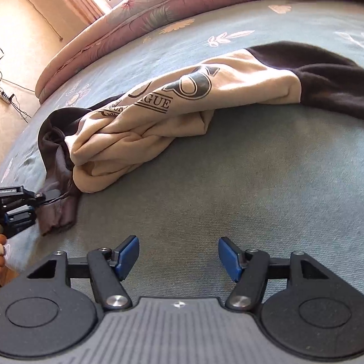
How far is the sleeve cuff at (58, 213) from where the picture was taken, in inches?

Approx. 10.8 inches.

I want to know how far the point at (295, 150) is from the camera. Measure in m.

Approx. 0.180 metres.

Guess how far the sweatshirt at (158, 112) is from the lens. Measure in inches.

Approx. 7.9 inches.

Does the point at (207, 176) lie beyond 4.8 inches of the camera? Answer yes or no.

Yes.

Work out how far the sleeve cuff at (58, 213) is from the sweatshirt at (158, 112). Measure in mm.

Approx. 214 millimetres.

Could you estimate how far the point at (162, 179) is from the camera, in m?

Approx. 0.232 metres.

